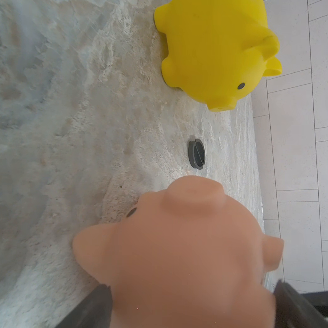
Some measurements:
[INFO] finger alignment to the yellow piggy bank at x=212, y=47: Right: 1.8cm and up: 9.7cm.
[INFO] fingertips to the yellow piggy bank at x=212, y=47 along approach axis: 15.2cm.
